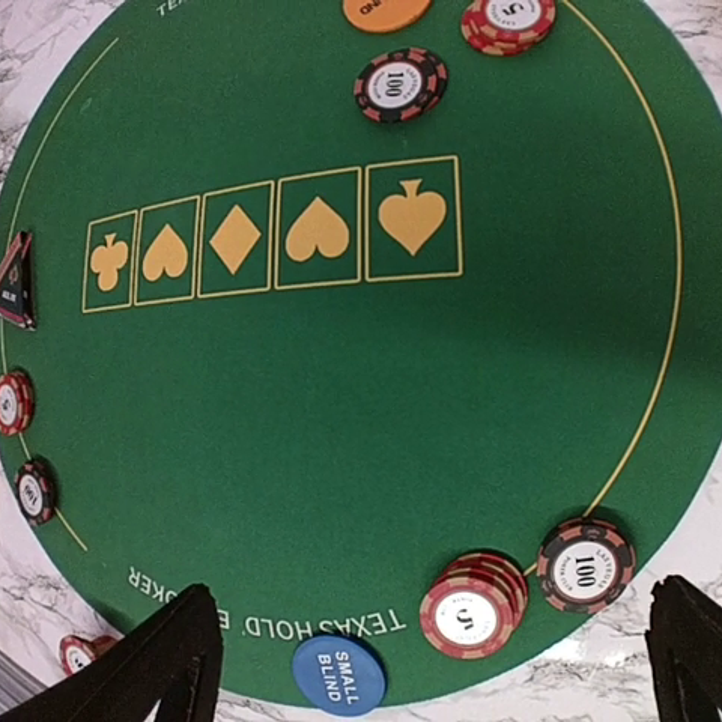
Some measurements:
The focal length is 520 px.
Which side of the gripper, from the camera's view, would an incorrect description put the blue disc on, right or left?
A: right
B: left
A

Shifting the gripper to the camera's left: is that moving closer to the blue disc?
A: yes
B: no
A

